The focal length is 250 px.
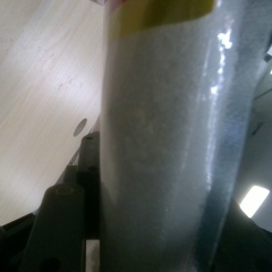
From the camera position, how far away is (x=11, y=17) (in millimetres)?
213

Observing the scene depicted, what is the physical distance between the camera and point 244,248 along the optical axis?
0.208ft

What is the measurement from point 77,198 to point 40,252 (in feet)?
0.07

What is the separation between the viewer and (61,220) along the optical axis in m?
0.06

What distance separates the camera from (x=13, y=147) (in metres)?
0.33

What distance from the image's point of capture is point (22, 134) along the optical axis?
13.29 inches

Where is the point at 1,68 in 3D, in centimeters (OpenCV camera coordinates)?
(-13.8, -7.0, 23.6)

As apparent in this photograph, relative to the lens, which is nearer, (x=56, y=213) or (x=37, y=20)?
(x=56, y=213)

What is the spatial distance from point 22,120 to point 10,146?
0.141ft

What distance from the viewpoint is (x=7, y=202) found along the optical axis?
0.40 m

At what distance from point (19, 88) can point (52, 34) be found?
0.247 feet

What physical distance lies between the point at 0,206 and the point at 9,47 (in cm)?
28.9

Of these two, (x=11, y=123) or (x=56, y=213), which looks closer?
(x=56, y=213)

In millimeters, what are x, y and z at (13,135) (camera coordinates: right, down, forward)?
(-169, -1, 322)

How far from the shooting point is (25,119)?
1.071ft

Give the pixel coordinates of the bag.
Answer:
(165, 141)

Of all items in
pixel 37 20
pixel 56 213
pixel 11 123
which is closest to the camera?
pixel 56 213

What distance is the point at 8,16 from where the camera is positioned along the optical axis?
0.687 ft
